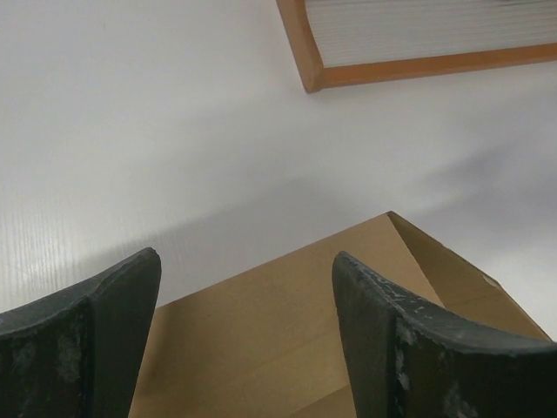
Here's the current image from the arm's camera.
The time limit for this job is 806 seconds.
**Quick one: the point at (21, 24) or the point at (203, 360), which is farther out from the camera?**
point at (21, 24)

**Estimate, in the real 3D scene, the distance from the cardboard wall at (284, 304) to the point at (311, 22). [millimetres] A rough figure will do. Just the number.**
388

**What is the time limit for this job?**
806 seconds

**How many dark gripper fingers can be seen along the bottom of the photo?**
Two

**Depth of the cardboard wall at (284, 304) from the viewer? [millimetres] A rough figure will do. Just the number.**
160

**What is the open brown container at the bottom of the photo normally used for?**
Holding, storing or shipping items

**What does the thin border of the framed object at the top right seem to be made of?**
It seems to be made of light brown wood.

